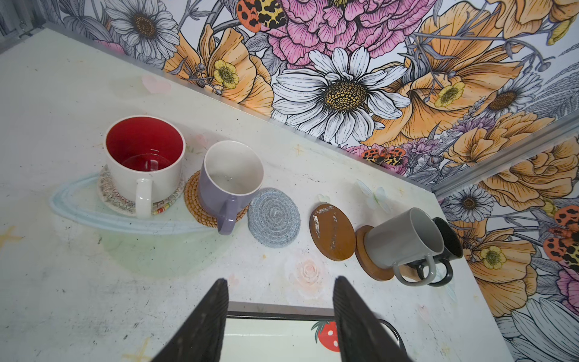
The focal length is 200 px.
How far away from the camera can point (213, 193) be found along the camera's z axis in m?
0.269

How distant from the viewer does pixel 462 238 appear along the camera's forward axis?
69.8cm

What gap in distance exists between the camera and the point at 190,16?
1.284 ft

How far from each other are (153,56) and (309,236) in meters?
0.493

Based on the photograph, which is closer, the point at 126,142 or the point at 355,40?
the point at 126,142

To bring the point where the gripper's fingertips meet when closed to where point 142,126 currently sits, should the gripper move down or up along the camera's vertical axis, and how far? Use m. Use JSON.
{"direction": "up", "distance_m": 0.111}

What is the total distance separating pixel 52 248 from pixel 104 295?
2.99 inches

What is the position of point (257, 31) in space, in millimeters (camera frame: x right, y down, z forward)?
(-48, -267, 408)

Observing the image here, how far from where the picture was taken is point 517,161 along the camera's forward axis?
0.620 metres

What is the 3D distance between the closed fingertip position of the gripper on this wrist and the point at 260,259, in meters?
0.249

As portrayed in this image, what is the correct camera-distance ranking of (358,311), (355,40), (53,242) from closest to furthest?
(358,311) → (53,242) → (355,40)

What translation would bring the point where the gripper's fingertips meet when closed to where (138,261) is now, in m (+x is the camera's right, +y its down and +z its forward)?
(-0.180, 0.052, 0.162)

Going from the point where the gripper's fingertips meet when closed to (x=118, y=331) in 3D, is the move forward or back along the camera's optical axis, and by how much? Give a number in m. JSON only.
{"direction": "forward", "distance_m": 0.124}

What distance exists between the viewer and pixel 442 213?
0.705m

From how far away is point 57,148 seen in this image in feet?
0.916

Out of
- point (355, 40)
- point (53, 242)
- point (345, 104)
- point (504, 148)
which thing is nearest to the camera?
point (53, 242)

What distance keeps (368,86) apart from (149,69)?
1.625 feet

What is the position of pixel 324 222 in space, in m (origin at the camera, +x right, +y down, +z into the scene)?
(0.088, 0.091, 0.418)

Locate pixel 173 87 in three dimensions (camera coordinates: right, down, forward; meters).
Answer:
(-0.231, -0.173, 0.434)

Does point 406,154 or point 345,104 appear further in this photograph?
point 406,154

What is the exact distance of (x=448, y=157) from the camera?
676 mm

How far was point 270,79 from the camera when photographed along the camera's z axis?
48.1 cm

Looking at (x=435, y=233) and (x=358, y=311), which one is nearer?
(x=358, y=311)

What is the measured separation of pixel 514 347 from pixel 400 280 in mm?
483

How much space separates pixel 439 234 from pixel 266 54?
48.1 cm

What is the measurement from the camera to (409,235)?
13.90 inches

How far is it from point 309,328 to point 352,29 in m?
0.501
